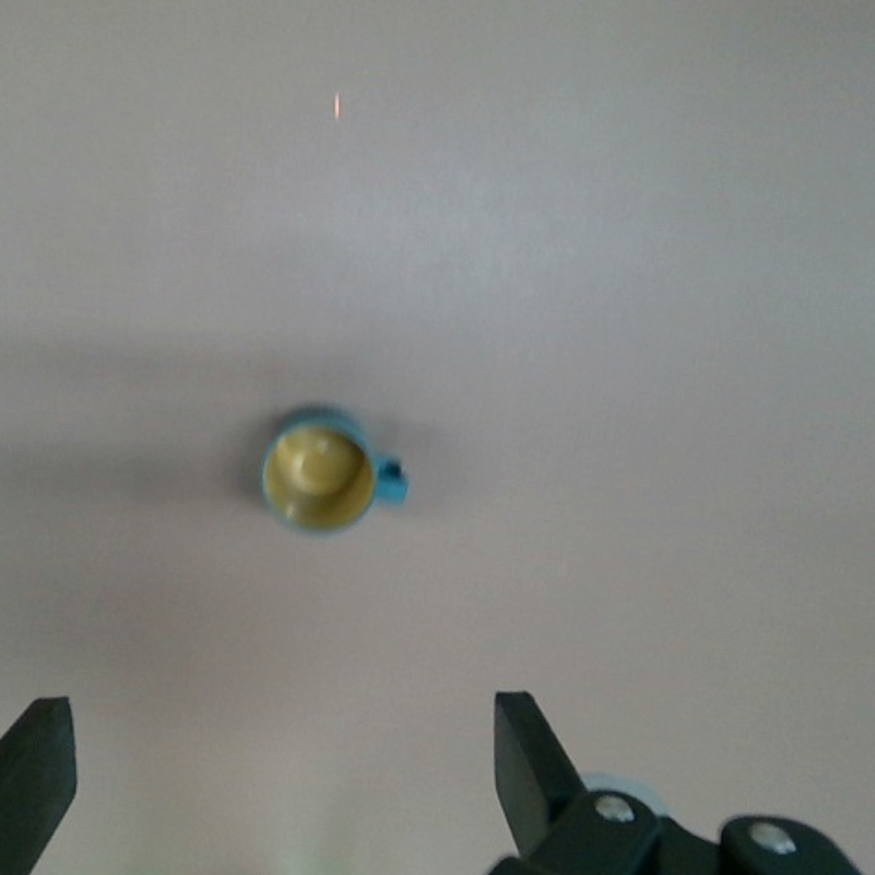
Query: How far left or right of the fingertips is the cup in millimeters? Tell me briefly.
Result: Close to 9 mm right.
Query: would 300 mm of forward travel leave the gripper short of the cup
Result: Yes.
